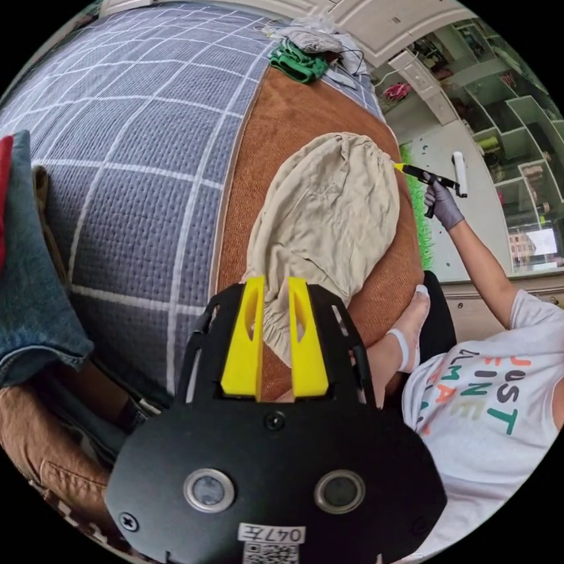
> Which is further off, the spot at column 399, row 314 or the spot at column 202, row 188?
spot at column 399, row 314
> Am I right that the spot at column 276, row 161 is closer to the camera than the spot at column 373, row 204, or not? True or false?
true
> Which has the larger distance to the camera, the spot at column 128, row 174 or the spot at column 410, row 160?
spot at column 410, row 160
